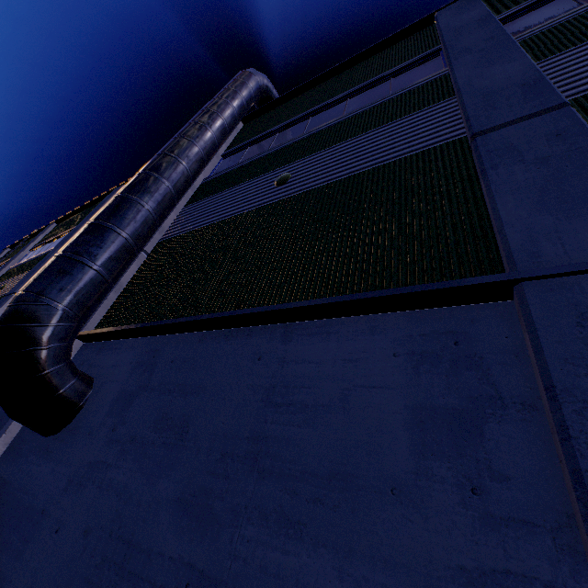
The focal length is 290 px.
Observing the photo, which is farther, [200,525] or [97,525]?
[97,525]

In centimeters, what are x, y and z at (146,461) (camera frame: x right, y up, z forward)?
(-160, -182, 320)

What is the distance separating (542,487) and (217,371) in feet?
9.91

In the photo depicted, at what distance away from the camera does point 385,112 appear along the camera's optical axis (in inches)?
239

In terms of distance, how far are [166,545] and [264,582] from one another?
1018mm

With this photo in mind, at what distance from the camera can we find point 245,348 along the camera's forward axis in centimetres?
359

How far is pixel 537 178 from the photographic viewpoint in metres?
2.85

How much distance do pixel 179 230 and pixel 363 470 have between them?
6.93 metres

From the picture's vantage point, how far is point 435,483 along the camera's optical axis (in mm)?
1932

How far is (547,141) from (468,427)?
3.11m

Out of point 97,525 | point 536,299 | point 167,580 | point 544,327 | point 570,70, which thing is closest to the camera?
point 544,327

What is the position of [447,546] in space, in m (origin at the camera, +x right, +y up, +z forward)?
(0.90, -1.48, 1.73)

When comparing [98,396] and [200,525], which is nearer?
[200,525]

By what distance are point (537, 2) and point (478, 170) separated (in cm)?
588

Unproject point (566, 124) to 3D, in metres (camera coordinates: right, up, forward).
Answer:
(2.90, 1.81, 3.13)

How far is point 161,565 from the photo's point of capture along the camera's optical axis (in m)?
2.43

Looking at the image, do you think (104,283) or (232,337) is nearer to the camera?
(232,337)

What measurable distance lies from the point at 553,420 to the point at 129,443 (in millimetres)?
4050

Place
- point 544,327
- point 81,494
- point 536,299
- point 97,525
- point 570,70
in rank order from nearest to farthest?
point 544,327 → point 536,299 → point 97,525 → point 81,494 → point 570,70

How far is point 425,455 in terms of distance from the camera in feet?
6.74

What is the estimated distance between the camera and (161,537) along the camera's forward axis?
2.58m

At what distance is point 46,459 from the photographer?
405cm

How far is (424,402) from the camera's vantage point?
2.27 metres
